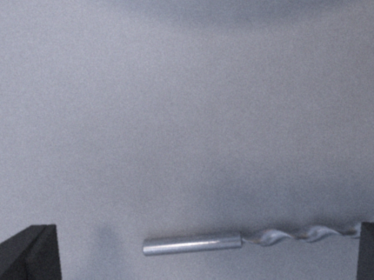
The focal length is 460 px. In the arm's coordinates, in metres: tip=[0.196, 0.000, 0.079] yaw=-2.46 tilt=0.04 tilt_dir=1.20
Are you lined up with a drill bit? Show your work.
Drill bit: pixel (238, 239)
Going straight down, the gripper lands at: (210, 192)
Offset right in the image ≈ 0.008 m
Offset up in the image ≈ -0.013 m
Image right, in the arm's axes = (cos(yaw), sin(yaw)) = (cos(-2.46), sin(-2.46)) = (-0.777, -0.630)
Image up, in the arm's axes = (-sin(yaw), cos(yaw)) = (0.630, -0.777)
Move = offset right × image right + offset up × image up = 0.008 × (-0.777, -0.630) + (-0.013) × (0.630, -0.777) = (-0.014, 0.005) m
Target = tip + move = (0.196, 0.000) + (-0.014, 0.005) = (0.182, 0.005) m
Length of the move = √((-0.014)² + 0.005²) = 0.015 m
Lined up (within 0.02 m)? 0.015 < 0.02, so yes
